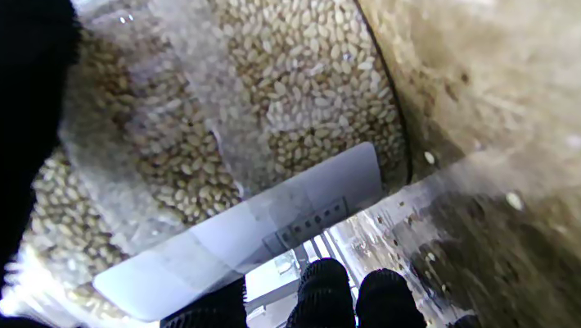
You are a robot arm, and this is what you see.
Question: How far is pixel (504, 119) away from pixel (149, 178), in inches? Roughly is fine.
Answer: 2

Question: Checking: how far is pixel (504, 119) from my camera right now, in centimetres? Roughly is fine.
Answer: 6

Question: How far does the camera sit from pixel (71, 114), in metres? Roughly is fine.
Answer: 0.08

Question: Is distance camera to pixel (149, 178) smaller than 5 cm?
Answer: No

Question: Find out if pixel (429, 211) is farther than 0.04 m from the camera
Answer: Yes

